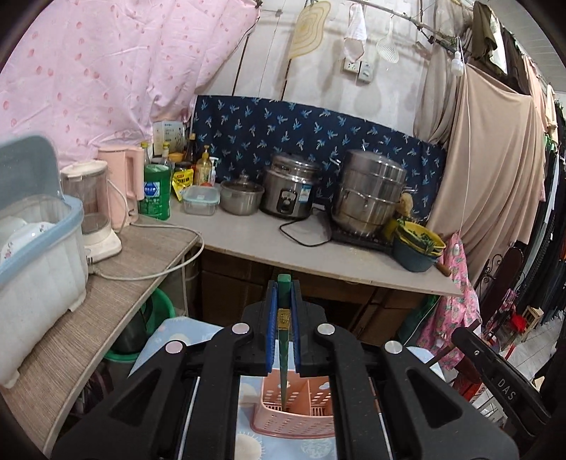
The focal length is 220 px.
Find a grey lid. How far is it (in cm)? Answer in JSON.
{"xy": [292, 160], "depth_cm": 84.6}
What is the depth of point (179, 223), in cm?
71.0
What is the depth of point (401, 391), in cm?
3.9
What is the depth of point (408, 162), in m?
1.021
